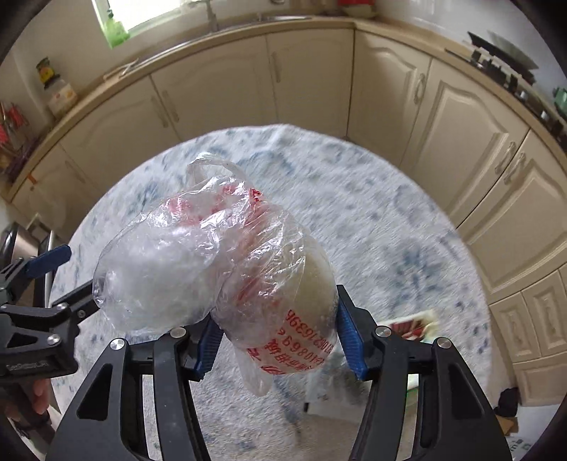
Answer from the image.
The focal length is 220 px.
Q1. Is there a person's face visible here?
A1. No

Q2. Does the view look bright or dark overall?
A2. Bright

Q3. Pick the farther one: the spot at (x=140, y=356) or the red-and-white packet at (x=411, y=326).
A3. The red-and-white packet at (x=411, y=326).

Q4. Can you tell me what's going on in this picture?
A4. A black gripper with blue fingertips is holding a clear plastic bag with red printing above a mottled grey-and-white surface, in a kitchen with cream cabinets.

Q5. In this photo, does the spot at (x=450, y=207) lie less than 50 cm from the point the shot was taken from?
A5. No.

